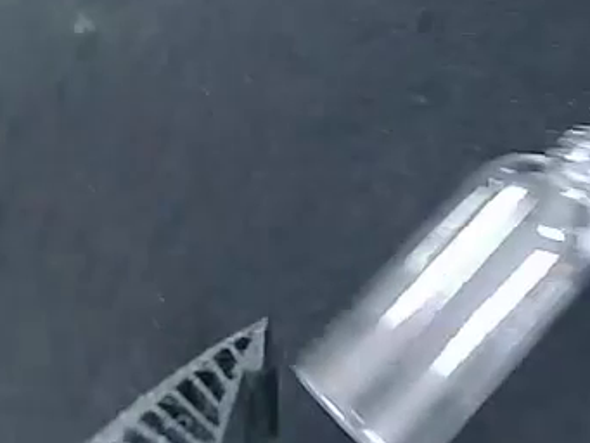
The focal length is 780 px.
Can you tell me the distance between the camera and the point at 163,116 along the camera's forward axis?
32.7 cm

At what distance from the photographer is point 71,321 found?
300 mm

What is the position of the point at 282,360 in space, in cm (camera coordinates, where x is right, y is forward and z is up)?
(-0.4, 25.9, -4.6)

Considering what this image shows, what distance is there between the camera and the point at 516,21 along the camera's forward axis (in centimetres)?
28.3

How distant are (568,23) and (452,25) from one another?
0.137 ft

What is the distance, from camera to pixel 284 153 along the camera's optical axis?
0.971 feet

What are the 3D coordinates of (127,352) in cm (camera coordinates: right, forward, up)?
(-6.0, 28.4, -4.7)

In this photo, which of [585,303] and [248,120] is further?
[248,120]

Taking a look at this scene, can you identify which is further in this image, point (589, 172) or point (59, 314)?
point (59, 314)

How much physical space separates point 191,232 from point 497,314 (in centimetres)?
12.5

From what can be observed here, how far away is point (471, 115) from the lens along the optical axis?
0.27m

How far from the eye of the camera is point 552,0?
28.1 centimetres

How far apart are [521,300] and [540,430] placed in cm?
3.7

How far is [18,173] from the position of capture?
345 millimetres

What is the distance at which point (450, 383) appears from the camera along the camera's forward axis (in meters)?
0.22

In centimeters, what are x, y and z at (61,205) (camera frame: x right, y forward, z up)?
(-9.5, 32.8, 0.7)

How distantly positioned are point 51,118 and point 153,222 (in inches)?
3.28

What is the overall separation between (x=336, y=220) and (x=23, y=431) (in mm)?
135

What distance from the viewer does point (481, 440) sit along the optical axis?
223 millimetres

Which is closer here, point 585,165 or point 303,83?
point 585,165

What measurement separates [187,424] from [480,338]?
0.419 ft
